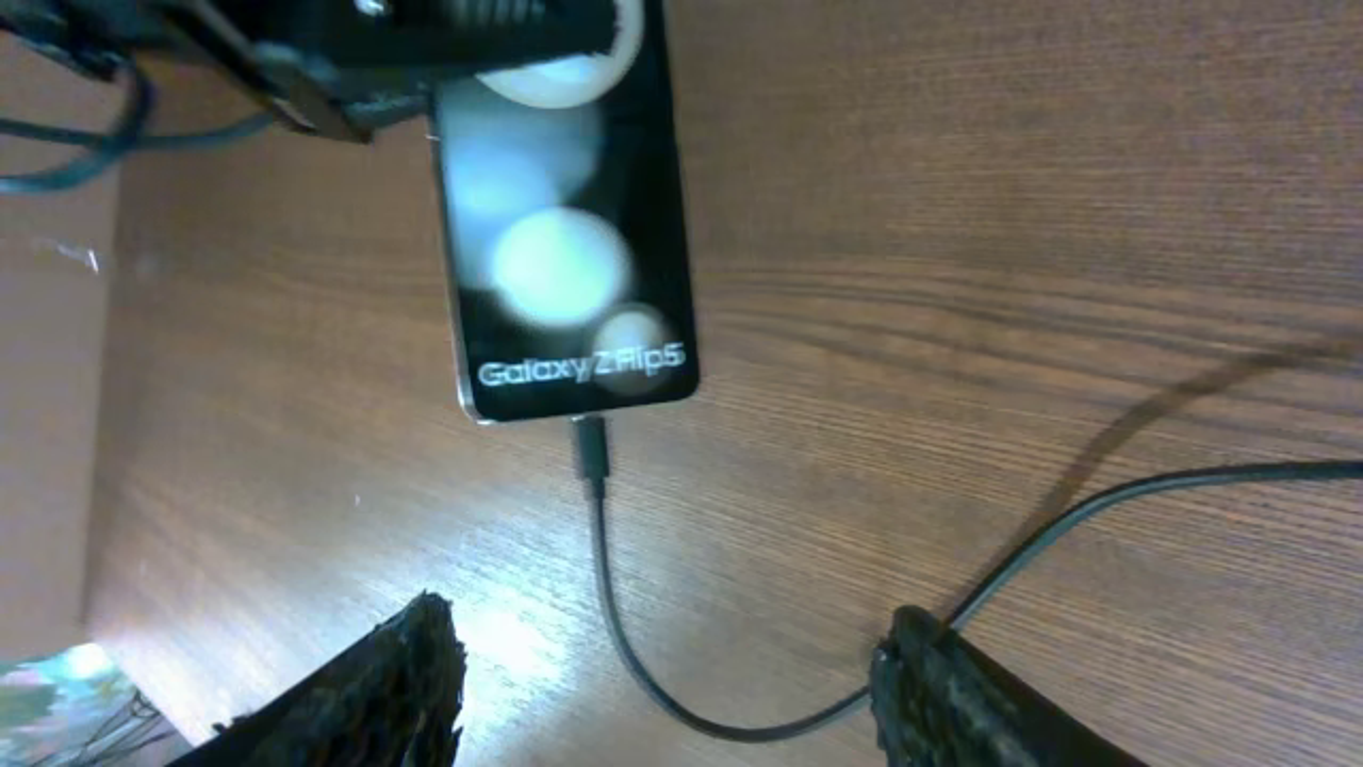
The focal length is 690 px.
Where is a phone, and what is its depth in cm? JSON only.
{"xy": [556, 135], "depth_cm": 19.8}
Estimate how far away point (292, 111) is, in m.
0.204
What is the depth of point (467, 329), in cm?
19.6
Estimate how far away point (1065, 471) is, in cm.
21.7
